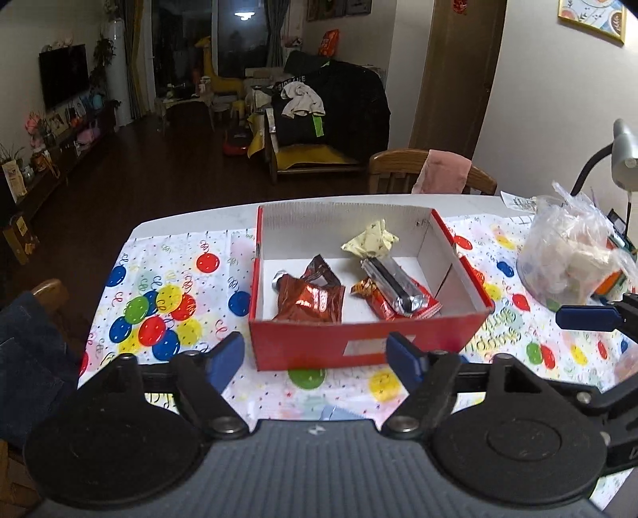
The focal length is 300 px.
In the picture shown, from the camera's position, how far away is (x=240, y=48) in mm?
3527

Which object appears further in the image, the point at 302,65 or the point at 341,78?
the point at 302,65

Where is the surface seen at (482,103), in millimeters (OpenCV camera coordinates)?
(1484, -1444, 2064)

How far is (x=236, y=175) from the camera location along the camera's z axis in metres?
2.173

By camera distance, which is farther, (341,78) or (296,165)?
(296,165)

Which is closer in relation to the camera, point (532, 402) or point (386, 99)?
point (532, 402)

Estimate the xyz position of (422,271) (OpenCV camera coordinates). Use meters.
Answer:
(0.186, 0.010, 0.498)

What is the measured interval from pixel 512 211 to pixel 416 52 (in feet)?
5.551

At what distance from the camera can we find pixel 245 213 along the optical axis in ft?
1.940

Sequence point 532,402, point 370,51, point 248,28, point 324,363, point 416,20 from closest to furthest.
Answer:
point 532,402, point 324,363, point 416,20, point 370,51, point 248,28

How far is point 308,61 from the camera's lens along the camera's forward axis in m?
2.991

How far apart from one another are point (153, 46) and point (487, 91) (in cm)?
446.6

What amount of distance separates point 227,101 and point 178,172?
6.920 feet

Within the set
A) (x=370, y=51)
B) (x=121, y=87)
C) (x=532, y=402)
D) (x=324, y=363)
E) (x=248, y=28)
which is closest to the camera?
(x=532, y=402)

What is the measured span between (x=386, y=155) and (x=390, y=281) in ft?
1.861

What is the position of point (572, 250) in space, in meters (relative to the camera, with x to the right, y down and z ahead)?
(0.444, -0.025, 0.374)

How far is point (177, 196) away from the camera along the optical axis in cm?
194.2

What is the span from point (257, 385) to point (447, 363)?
0.949ft

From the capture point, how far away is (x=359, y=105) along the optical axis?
5.821 feet

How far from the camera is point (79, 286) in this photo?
4.236ft

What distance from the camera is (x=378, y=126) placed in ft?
6.266

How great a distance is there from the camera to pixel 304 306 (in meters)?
0.370

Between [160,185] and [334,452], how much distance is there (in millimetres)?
2444
